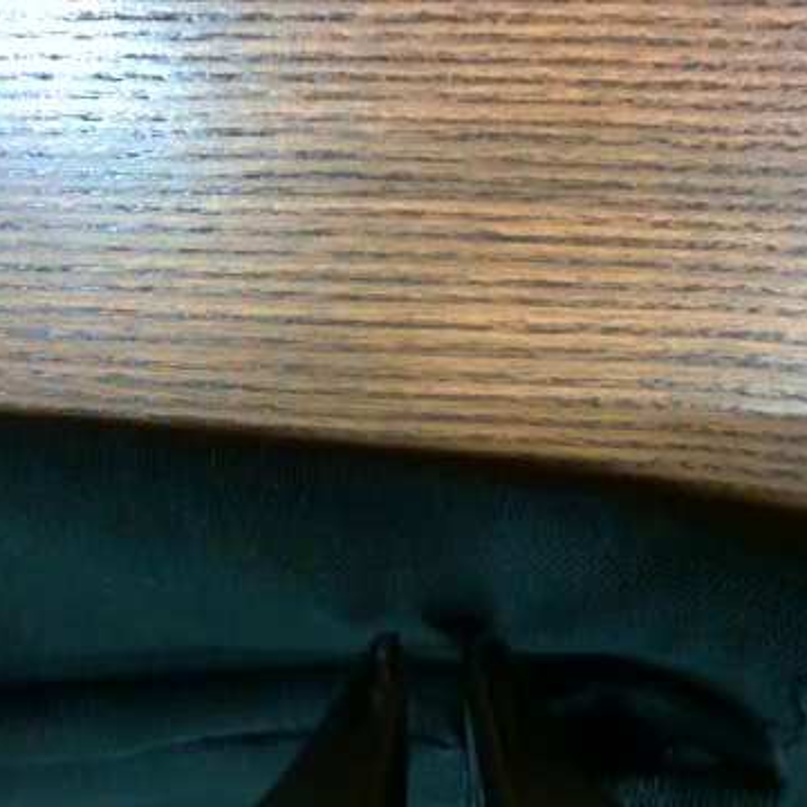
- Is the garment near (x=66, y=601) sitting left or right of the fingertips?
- My answer: left.
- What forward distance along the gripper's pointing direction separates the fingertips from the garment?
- 15 mm ahead.
